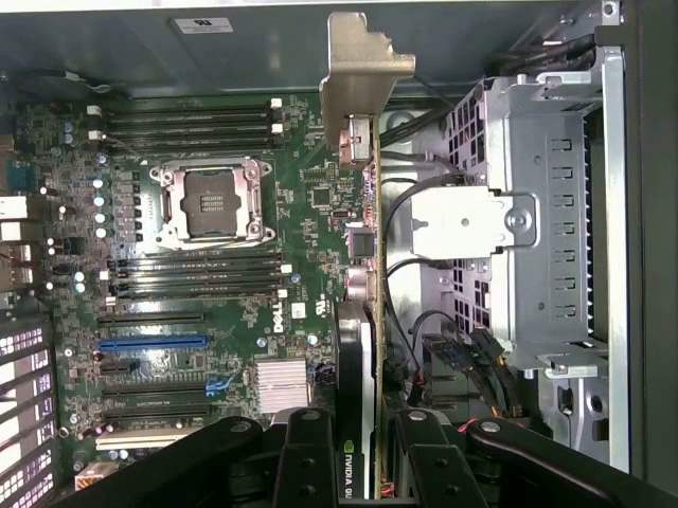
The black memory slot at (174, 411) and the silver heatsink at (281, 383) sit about 0.10 metres from each other.
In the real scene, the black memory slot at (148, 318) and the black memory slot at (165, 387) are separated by 0.06 metres, point to point.
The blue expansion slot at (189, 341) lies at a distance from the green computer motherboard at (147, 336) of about 0.04 metres.
